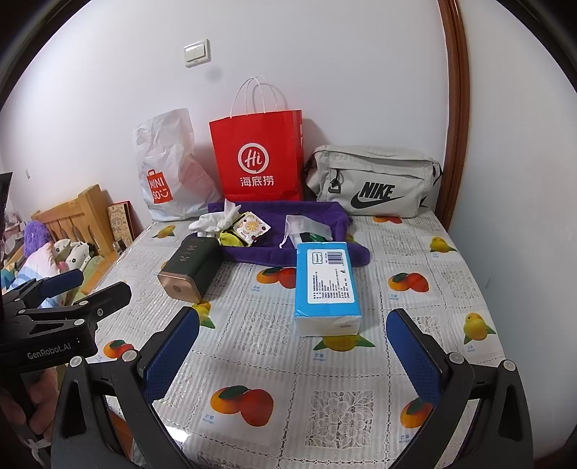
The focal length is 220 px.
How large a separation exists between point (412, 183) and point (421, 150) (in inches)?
7.26

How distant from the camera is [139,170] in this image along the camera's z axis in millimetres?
521

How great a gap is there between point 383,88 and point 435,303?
586mm

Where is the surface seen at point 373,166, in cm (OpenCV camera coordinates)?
(20.5, -20.3, 52.1)

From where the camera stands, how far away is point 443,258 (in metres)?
0.416

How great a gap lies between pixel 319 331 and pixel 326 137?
0.546 meters

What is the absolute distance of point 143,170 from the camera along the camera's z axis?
510 millimetres

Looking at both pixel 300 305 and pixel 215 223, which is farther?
pixel 215 223

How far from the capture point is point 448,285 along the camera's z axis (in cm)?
35.5

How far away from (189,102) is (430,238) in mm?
824

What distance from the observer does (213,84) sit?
527mm

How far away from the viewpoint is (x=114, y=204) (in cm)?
79.8

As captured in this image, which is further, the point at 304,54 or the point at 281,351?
the point at 304,54

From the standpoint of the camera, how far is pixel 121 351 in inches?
10.62

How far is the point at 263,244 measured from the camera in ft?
1.615

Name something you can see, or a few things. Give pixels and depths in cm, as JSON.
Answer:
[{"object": "fruit-print packet", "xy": [251, 227], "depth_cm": 49.2}, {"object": "white pouch", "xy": [303, 227], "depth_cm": 45.8}, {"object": "white knotted cloth", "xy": [216, 220], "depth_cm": 49.7}, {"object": "dark box", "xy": [189, 267], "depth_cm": 35.4}, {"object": "purple cloth", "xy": [276, 255], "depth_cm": 42.5}, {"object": "blue tissue pack", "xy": [326, 287], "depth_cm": 30.9}]

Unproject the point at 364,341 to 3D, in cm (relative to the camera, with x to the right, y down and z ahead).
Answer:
(10.4, 14.0, 29.3)

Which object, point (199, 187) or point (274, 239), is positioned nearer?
point (274, 239)
